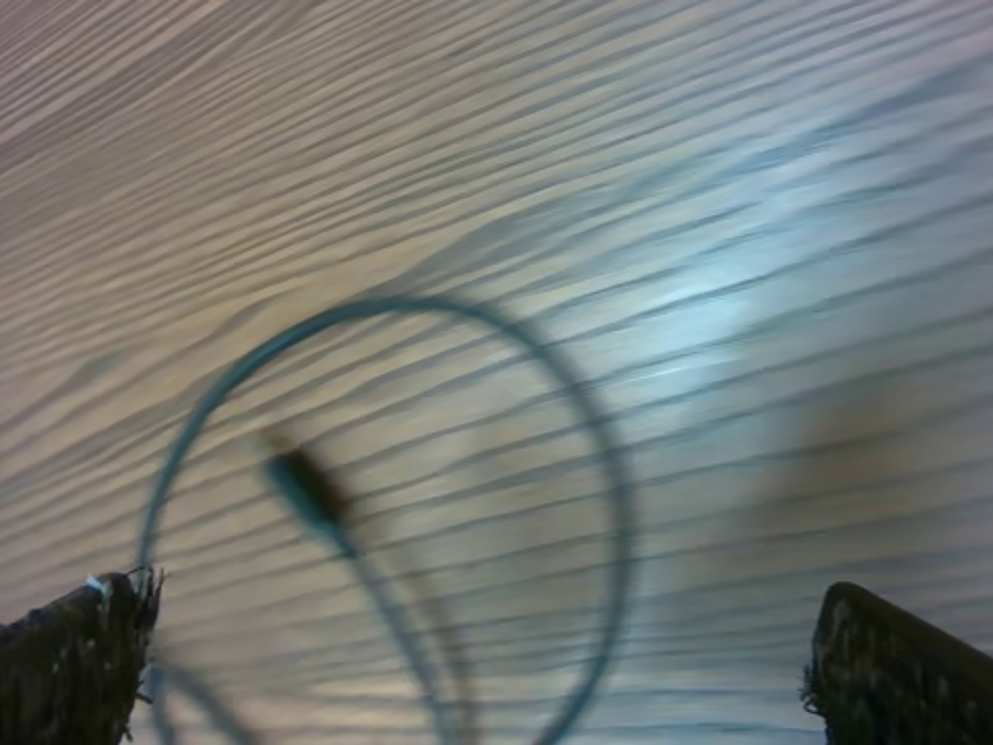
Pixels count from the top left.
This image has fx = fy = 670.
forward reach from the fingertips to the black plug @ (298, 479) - 4.0 in
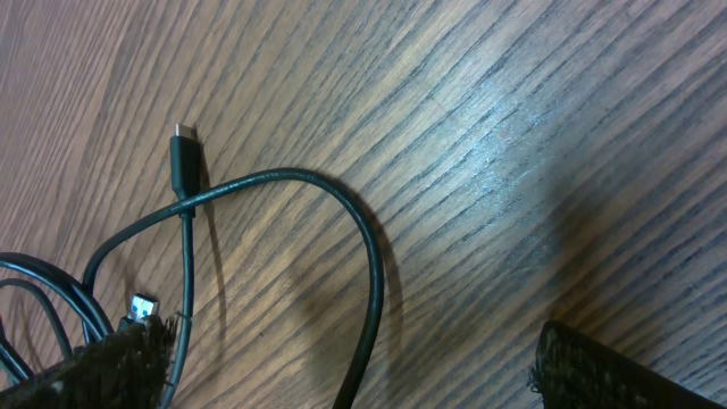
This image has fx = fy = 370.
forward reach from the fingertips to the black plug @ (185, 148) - 3.2 in
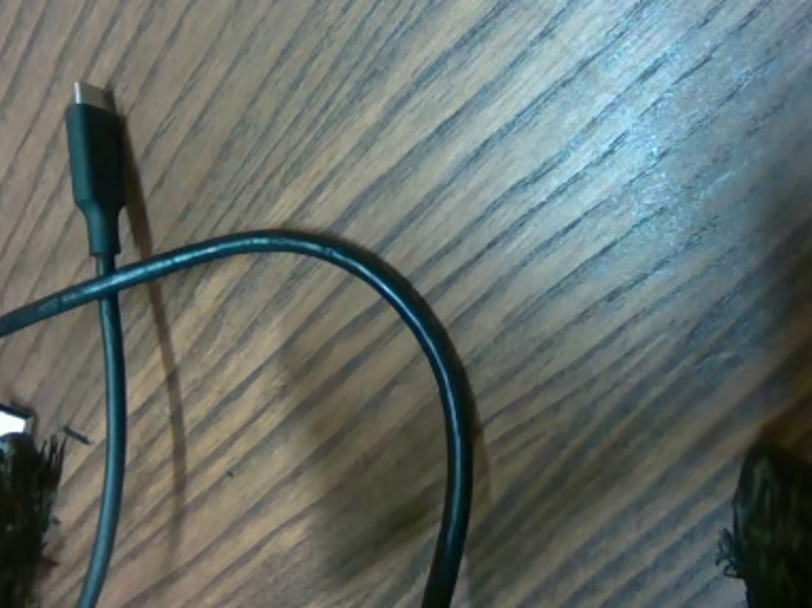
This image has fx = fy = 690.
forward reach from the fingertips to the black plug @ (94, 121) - 3.3 in
